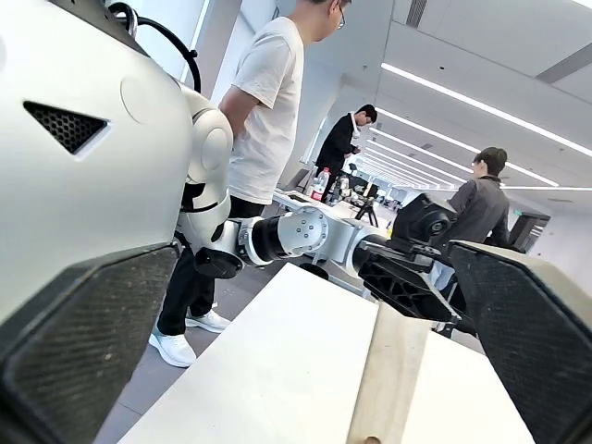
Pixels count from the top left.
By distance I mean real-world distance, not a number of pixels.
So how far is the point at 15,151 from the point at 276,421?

35.1 cm.

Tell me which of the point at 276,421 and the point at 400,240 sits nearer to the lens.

The point at 400,240.

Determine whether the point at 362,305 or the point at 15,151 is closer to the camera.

The point at 15,151.

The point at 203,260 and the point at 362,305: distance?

49.3 cm.

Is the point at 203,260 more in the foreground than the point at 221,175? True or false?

False.

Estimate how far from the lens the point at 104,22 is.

15.0 cm.

